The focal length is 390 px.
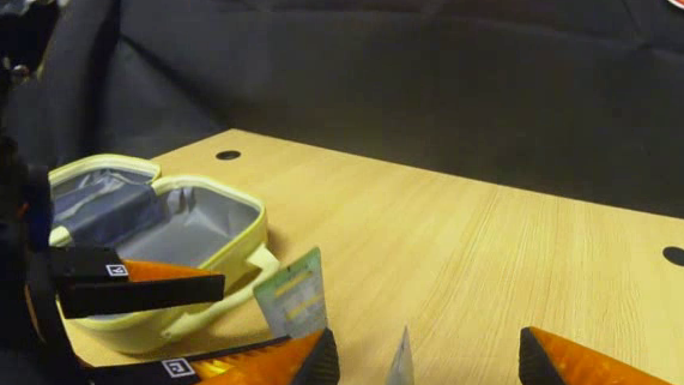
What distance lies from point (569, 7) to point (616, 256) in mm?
393

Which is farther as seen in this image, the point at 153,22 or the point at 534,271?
the point at 153,22

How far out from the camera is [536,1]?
1.362 ft

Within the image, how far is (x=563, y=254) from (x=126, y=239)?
590 mm

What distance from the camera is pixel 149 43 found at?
0.91 metres

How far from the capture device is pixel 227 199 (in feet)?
1.65

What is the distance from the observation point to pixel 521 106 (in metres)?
0.52

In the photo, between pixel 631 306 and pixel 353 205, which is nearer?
pixel 631 306

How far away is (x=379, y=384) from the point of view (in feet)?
1.00

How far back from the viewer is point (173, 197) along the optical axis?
536 millimetres

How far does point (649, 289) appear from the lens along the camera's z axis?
343 mm

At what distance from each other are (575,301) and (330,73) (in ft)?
1.88

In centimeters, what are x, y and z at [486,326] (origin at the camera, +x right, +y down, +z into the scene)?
(14.0, 15.8, 35.1)

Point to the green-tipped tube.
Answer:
(399, 382)

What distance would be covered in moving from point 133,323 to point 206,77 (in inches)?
28.67

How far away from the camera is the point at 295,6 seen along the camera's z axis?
0.63 meters

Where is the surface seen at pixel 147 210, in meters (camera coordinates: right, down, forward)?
(-0.284, 0.033, 0.509)

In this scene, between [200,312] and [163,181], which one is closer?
[200,312]
